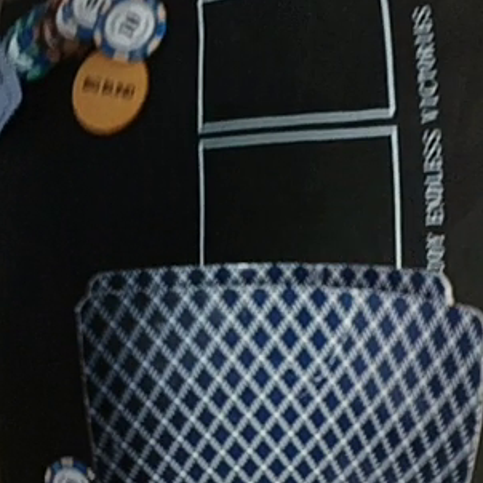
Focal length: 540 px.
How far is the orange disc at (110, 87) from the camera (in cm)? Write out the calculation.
Actual size ≈ 4.0 cm
Endpoints: (100, 133), (116, 61)
Size in pixels = √((116 - 100)² + (133 - 61)²) = 74 px
Depth = focal length · actual size / size in pixels = 540 · 4.0 / 74 = 29.2 cm
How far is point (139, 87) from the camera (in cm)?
27.2
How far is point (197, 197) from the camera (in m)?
0.26
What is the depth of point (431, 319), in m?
0.07
